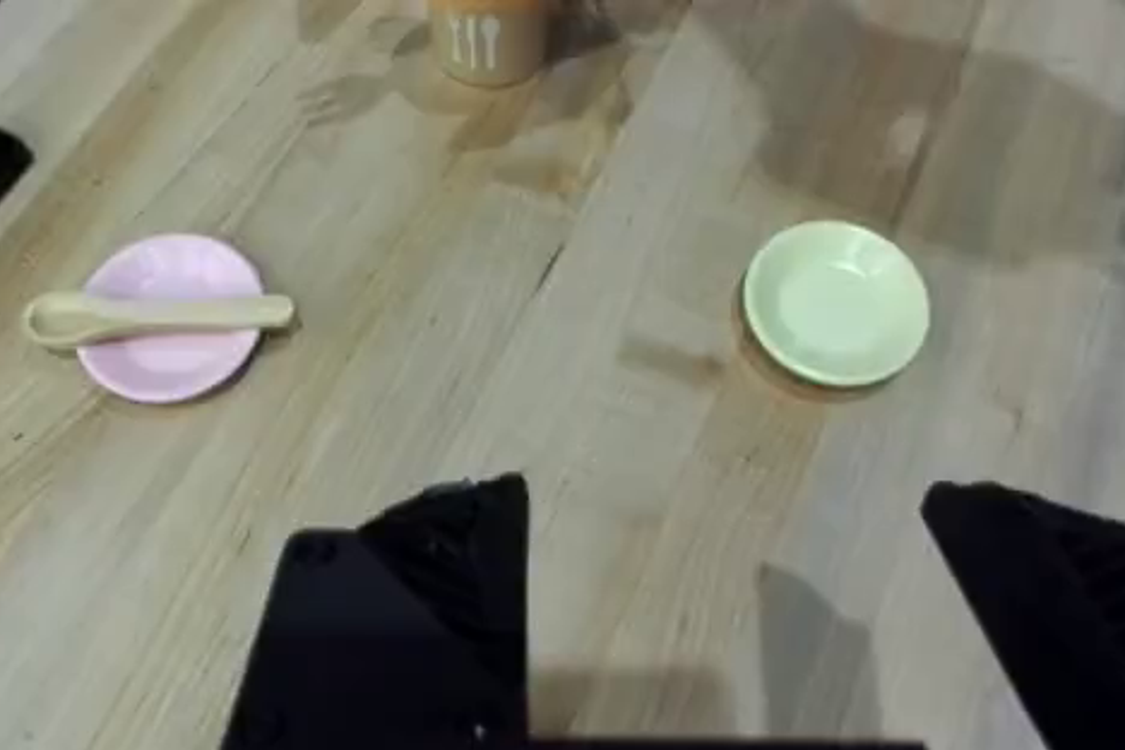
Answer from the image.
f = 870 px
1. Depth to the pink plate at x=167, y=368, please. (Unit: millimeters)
367 mm
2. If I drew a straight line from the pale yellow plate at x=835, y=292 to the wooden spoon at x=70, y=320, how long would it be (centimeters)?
32.6 cm
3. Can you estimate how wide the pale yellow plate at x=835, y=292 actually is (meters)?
0.079 m
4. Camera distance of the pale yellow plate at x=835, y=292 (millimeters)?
386 mm
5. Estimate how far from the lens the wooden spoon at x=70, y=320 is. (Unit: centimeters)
36.3 cm
